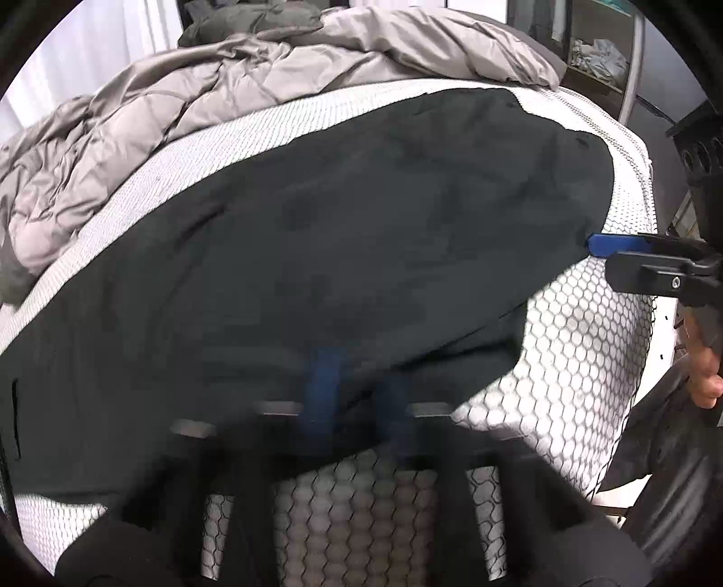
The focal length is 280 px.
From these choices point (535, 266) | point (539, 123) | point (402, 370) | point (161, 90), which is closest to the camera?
point (402, 370)

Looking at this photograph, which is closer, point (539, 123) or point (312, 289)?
point (312, 289)

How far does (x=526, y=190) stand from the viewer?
0.203 metres

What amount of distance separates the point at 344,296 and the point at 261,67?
1.954ft

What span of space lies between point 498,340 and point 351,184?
15.0 cm

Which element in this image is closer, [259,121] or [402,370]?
[402,370]

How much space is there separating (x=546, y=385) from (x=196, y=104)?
698 mm

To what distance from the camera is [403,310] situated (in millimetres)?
159

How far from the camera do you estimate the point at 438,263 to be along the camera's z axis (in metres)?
0.179

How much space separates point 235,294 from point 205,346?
0.124 ft

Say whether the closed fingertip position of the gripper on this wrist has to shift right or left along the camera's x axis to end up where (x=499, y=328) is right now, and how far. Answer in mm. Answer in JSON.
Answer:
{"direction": "right", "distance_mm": 90}

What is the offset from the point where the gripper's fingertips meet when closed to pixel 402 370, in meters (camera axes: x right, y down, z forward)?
(0.025, 0.010, 0.010)

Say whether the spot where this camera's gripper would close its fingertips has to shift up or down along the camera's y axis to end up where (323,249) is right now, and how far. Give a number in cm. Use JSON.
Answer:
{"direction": "up", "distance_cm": 5.8}

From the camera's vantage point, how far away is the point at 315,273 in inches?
6.60

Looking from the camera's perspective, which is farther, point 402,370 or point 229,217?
point 229,217

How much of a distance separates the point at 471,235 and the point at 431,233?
0.031m

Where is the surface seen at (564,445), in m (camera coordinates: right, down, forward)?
(0.118, 0.091, 0.104)

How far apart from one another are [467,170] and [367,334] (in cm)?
15.7

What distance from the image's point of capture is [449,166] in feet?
0.678

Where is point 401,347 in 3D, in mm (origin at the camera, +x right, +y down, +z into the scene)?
(25, 33, 145)

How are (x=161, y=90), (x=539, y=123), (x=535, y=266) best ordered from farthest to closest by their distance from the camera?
(x=161, y=90), (x=539, y=123), (x=535, y=266)

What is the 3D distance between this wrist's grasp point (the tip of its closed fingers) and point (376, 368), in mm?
14

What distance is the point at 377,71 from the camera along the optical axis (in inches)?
20.16

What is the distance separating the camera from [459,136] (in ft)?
0.770

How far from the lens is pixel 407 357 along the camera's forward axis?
142 mm

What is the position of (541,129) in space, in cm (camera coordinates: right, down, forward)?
(22.8, -19.1, 24.3)

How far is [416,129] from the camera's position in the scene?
0.244 m
